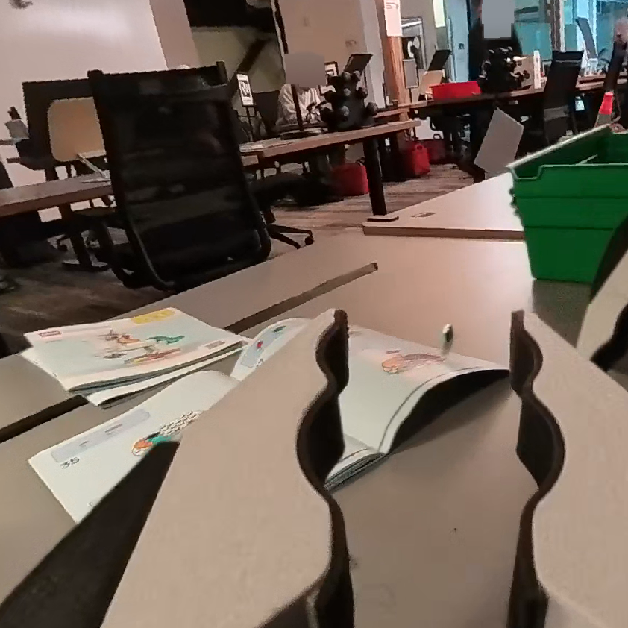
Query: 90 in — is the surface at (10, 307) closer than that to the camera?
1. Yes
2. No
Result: 2. No
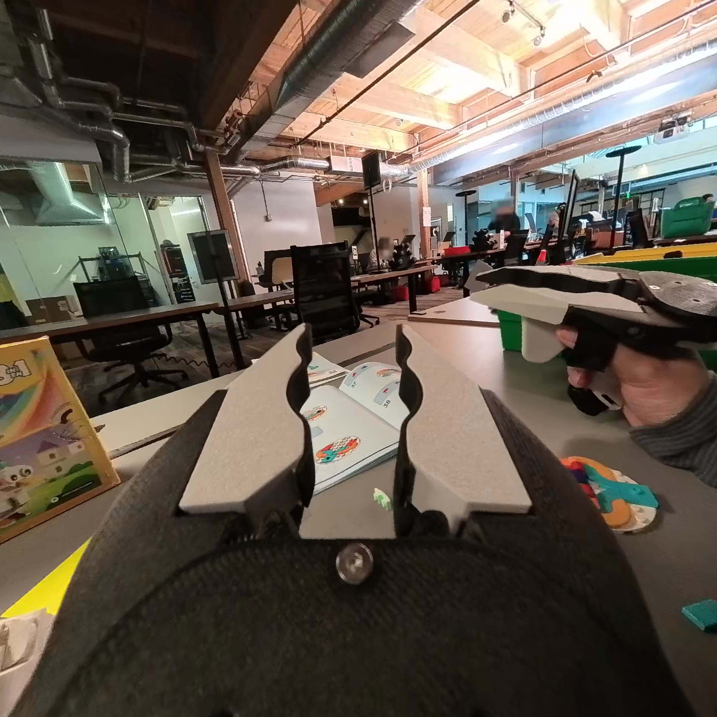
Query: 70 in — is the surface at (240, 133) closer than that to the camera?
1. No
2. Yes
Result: 1. No
